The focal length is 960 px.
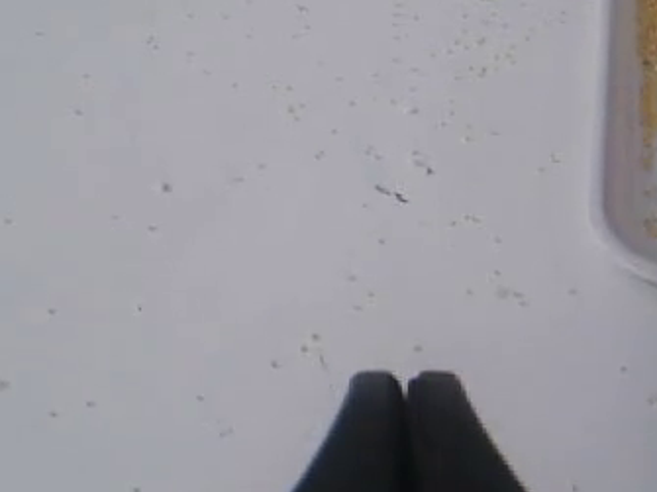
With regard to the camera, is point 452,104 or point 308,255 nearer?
point 308,255

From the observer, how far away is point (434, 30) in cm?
39.2

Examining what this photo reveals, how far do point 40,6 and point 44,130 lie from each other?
8.8 cm

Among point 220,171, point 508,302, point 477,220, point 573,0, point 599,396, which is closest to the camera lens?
point 599,396

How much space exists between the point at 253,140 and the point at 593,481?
0.18 metres

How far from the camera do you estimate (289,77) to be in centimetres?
38.7

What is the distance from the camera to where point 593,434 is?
0.27 m

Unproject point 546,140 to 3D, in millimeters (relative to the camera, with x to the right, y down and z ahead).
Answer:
(79, -38, 343)

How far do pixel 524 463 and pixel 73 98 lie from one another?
0.781ft

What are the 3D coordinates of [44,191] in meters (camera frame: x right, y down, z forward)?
(-0.105, -0.021, 0.368)

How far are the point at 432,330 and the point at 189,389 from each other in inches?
3.02

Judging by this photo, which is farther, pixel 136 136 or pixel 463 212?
pixel 136 136

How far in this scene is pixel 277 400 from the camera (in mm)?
294

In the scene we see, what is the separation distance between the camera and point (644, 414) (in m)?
0.27

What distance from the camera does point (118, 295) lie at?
330 mm

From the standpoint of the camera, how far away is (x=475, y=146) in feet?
1.14

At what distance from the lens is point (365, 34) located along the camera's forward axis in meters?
0.40

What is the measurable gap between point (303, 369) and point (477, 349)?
0.05 metres

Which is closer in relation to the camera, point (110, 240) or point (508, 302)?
point (508, 302)

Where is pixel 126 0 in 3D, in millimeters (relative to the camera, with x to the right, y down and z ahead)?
(-91, -111, 438)

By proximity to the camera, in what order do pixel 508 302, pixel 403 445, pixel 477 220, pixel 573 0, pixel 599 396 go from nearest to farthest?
pixel 403 445 < pixel 599 396 < pixel 508 302 < pixel 477 220 < pixel 573 0

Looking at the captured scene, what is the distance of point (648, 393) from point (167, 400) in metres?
0.14

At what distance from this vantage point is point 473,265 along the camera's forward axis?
1.029 feet
